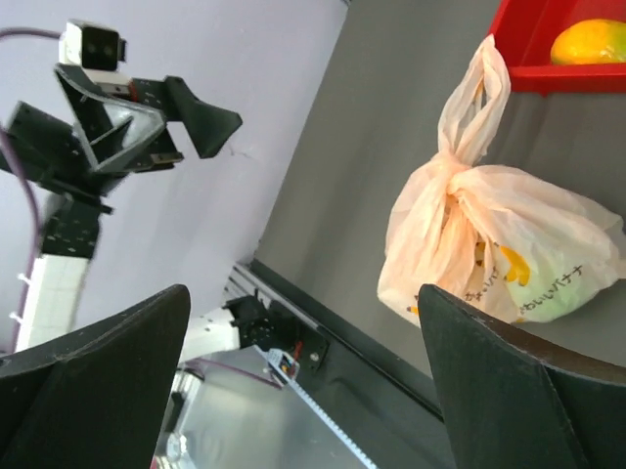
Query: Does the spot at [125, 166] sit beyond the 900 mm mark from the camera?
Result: Nope
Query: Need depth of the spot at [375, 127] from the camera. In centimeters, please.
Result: About 71.9 cm.
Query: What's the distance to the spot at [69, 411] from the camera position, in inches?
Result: The depth is 2.9 in.
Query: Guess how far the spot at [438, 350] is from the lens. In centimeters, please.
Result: 12.7 cm or so.
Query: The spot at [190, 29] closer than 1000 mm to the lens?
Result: Yep
